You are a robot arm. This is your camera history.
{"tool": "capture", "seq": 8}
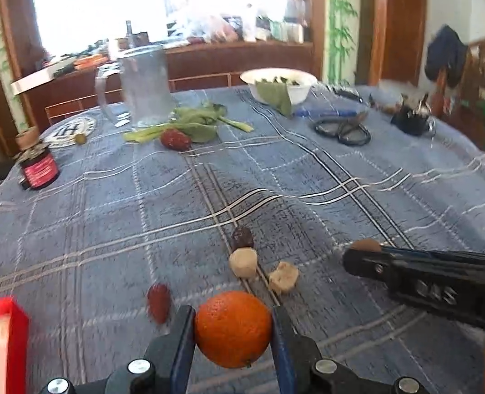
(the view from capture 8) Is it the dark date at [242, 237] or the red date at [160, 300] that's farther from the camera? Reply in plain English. Comparing the red date at [160, 300] and the dark date at [242, 237], the more distant object is the dark date.
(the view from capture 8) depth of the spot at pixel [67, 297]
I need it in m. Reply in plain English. Looking through the camera, the spot at pixel [67, 297] is about 0.194m away.
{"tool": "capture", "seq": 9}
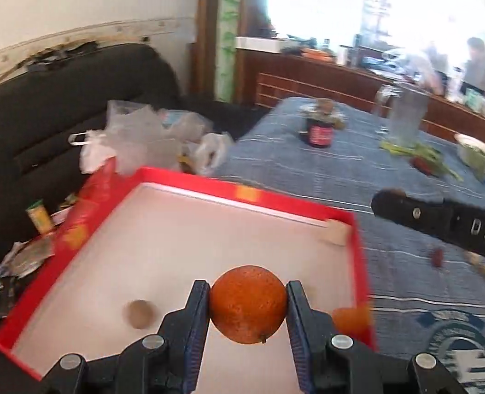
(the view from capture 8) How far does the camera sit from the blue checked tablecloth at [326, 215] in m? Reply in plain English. Seen from the camera, the blue checked tablecloth at [326, 215] lies at a depth of 0.255m.
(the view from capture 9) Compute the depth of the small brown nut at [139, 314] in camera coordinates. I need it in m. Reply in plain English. The z-distance from the camera to the small brown nut at [139, 314] is 0.178m.
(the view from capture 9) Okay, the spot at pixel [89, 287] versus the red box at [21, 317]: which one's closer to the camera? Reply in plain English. From the camera's viewpoint, the closer of the spot at pixel [89, 287] and the red box at [21, 317] is the red box at [21, 317].
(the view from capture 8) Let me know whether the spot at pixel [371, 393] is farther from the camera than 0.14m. no
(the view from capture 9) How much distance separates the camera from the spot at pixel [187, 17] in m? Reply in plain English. Relative to the camera, the spot at pixel [187, 17] sits at a depth of 1.437m.
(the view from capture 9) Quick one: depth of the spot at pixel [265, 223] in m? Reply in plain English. From the lens, the spot at pixel [265, 223] is about 0.308m away.
